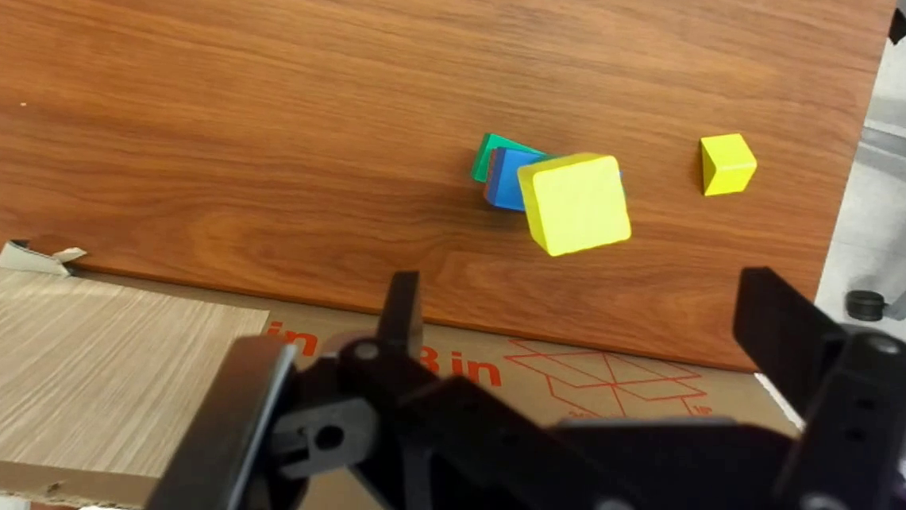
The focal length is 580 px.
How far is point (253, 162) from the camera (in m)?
0.386
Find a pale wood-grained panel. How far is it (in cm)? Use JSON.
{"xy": [117, 367], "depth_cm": 32.5}
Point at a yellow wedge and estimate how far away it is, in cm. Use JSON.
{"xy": [729, 164], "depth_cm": 39.4}
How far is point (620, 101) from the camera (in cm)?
40.5
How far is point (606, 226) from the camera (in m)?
0.200
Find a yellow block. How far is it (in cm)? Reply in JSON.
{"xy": [584, 206], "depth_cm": 19.8}
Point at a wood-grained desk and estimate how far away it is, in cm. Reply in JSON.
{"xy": [292, 80], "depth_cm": 38.0}
